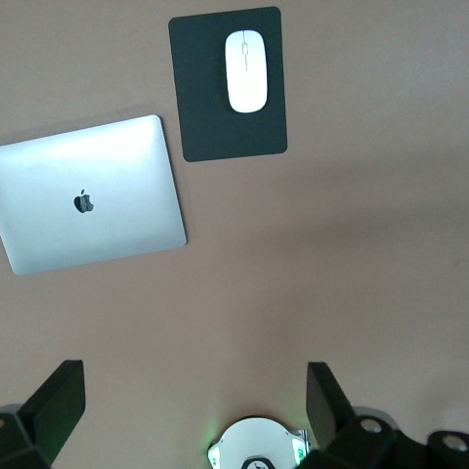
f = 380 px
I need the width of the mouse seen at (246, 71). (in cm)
6.0
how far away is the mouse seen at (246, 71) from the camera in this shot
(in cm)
54.5
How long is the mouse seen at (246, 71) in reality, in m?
0.113
